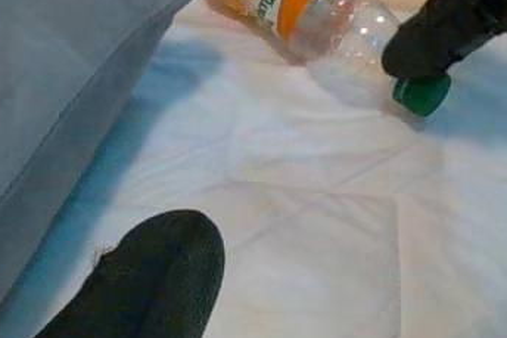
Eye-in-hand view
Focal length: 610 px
Edge to edge, the green cap spans 2.8 centimeters.
The z-distance from the camera to the green cap is 32.0 centimeters.
